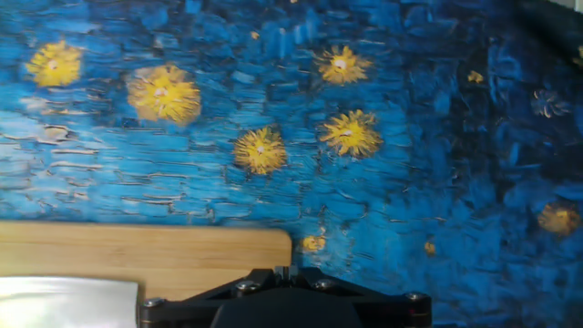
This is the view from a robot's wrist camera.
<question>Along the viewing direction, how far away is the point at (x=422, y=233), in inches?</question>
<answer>around 17.0 inches</answer>
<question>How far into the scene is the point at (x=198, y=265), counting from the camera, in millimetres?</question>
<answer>around 395 millimetres</answer>
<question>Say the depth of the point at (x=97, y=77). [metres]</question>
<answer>around 0.393 metres</answer>
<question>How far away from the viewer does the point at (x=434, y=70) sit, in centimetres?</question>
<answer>around 42.5 centimetres</answer>
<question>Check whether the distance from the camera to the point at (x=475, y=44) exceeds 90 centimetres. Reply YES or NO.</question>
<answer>NO</answer>
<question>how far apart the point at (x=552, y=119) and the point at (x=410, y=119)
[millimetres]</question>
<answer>around 155 millimetres</answer>
